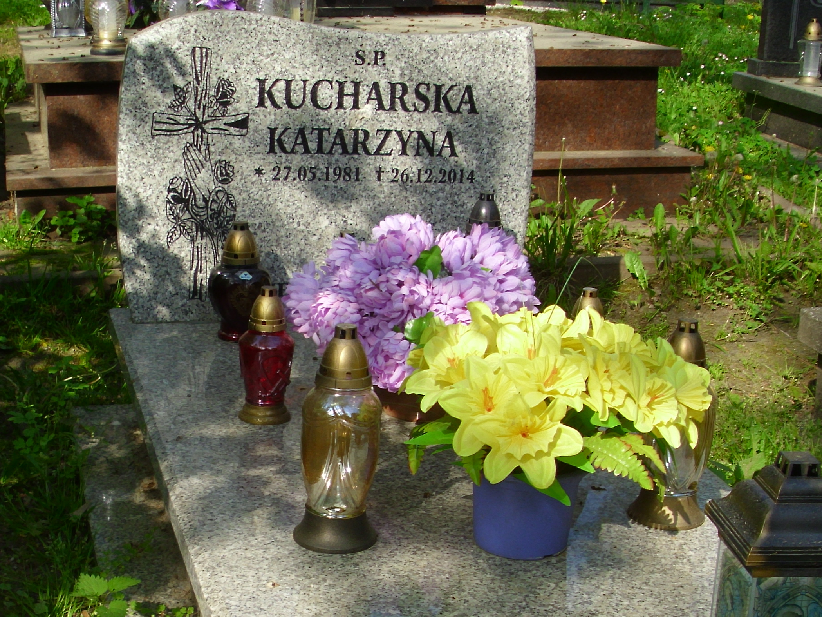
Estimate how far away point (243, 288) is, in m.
2.797
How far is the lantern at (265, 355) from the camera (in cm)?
240.3
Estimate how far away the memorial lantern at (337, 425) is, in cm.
184.0
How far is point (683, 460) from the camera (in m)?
1.919
